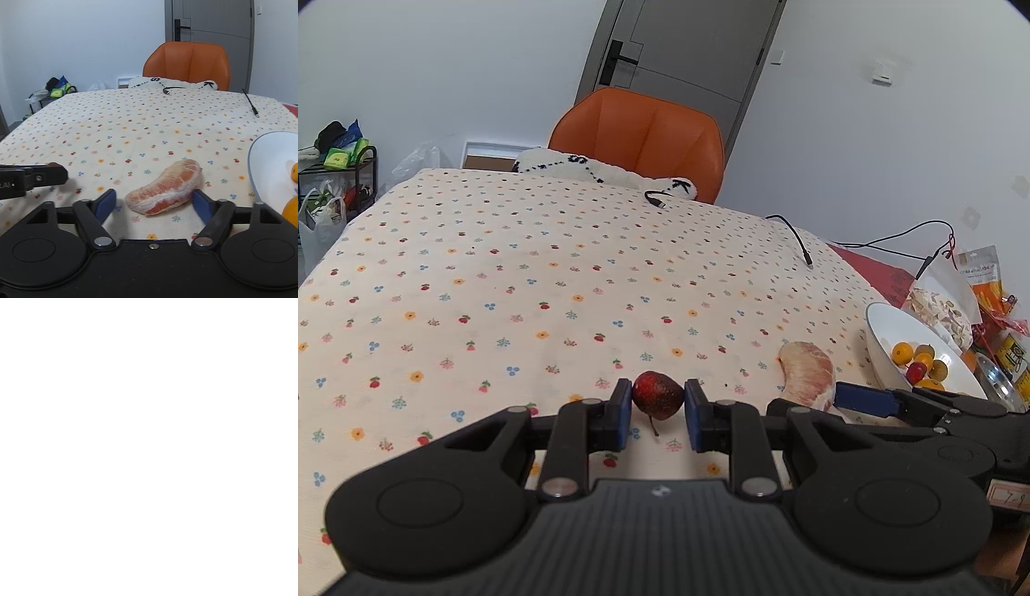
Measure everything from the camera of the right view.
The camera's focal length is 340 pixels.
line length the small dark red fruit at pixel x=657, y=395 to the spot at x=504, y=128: 1666 millimetres
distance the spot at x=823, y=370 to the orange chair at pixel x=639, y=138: 852 millimetres
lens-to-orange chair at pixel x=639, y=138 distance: 878 millimetres
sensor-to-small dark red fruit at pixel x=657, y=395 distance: 147 millimetres
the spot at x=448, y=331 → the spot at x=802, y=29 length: 1898 millimetres
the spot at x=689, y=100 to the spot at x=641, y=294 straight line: 1638 millimetres
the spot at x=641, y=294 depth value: 272 millimetres
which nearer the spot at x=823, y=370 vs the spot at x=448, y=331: the spot at x=448, y=331
